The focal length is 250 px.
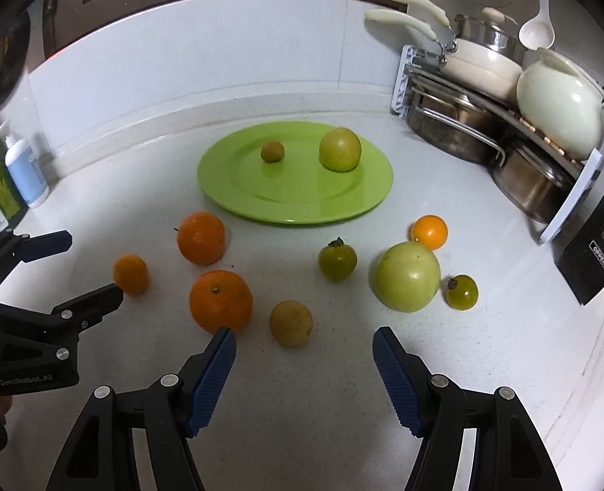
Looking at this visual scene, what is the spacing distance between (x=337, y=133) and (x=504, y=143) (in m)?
0.318

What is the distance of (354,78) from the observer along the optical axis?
42.1 cm

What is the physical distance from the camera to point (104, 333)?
14.8 centimetres

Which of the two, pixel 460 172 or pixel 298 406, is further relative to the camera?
pixel 460 172

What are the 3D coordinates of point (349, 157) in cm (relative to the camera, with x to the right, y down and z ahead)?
(5.3, -9.9, 26.5)

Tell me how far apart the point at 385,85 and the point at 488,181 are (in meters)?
0.296

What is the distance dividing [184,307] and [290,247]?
0.100m

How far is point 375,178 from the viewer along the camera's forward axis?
0.264 m

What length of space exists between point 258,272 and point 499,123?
1.479ft

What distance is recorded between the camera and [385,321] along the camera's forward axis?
171 millimetres

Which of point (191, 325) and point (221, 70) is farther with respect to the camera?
point (221, 70)

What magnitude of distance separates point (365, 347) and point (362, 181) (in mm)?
178

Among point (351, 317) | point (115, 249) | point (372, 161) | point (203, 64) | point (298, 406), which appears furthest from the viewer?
point (203, 64)

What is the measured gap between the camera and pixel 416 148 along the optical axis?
37.1 centimetres

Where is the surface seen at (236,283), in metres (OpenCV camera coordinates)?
(-0.041, 0.023, 0.153)

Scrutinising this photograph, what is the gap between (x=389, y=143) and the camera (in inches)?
14.58

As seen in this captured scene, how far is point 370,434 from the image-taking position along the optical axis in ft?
0.385

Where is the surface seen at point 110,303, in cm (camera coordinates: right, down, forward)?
(-12.2, 3.5, 12.2)

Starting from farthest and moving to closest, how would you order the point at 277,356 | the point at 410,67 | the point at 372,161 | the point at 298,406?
the point at 410,67 → the point at 372,161 → the point at 277,356 → the point at 298,406

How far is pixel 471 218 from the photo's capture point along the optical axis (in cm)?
25.9

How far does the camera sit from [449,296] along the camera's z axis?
173 millimetres

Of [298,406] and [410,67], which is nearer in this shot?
[298,406]

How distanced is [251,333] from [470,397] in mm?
138
